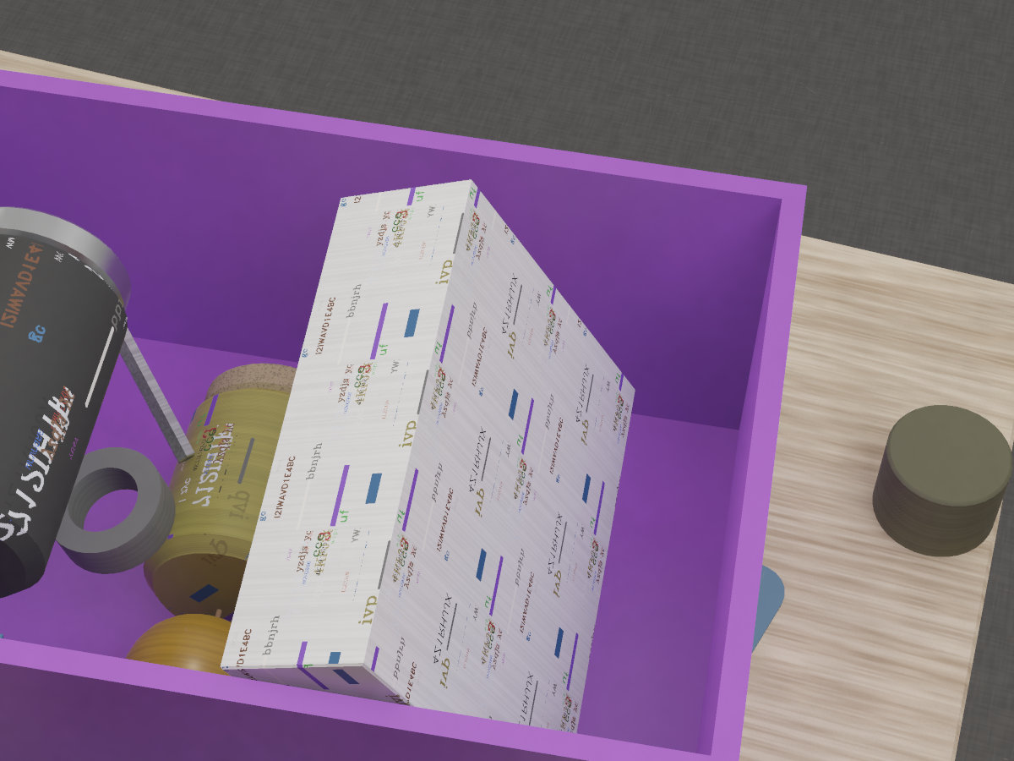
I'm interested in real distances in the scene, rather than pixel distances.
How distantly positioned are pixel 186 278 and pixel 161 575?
17.2 centimetres

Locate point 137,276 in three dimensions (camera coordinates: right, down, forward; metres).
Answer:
(-0.182, -0.051, 1.089)

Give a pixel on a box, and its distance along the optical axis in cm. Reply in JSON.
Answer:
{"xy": [437, 475], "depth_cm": 84.2}

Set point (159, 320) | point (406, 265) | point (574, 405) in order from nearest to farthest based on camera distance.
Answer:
1. point (406, 265)
2. point (574, 405)
3. point (159, 320)

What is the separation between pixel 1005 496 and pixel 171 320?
0.932 metres

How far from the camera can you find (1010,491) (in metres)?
1.833

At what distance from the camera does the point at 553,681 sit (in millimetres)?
913

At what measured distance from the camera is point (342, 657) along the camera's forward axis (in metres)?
0.790

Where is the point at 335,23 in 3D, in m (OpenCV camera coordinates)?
(-0.168, -0.348, 2.161)

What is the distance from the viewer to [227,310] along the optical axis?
109.7 cm

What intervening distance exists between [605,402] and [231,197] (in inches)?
7.98

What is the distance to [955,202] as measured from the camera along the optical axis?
2037 millimetres

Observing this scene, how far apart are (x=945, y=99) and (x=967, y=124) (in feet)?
0.123

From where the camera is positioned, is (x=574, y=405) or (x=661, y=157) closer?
(x=574, y=405)

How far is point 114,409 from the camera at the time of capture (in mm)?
1098

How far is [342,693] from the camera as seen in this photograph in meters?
0.813

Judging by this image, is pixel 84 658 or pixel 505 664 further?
pixel 505 664

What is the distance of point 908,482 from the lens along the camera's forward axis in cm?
103.5
